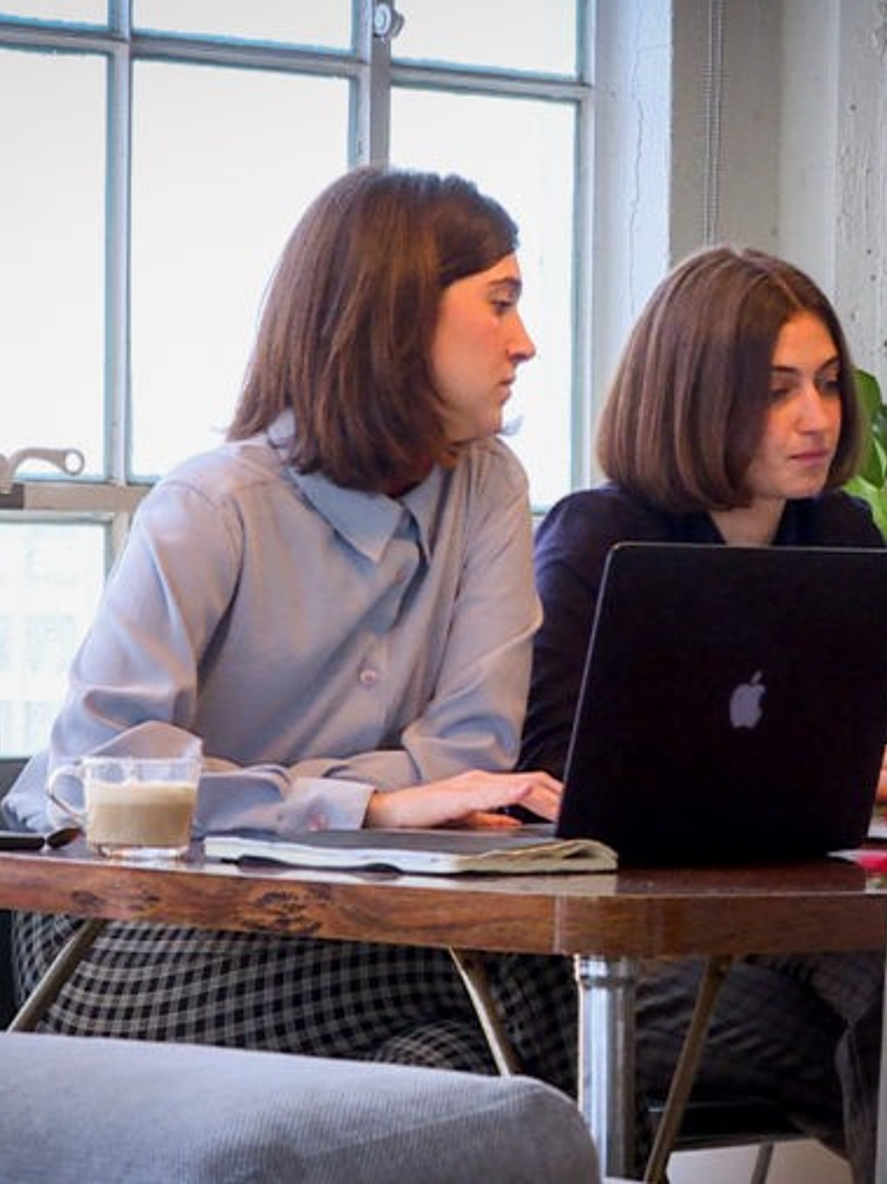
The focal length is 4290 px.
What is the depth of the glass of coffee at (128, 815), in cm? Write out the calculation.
Edge pixels: (72, 775), (200, 775)
Actual span ≈ 8.8 cm
Span in pixels = 200 − 72 = 128 px
Distance = focal length × actual span / span in pixels = 4290 × 8.8 / 128 = 294.9 cm
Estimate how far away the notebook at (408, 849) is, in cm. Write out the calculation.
Edge pixels: (205, 857), (612, 849)
Actual span ≈ 27.7 cm
Span in pixels = √((612 − 205)² + (857 − 849)²) = 407 px
Distance = focal length × actual span / span in pixels = 4290 × 27.7 / 407 = 292.0 cm
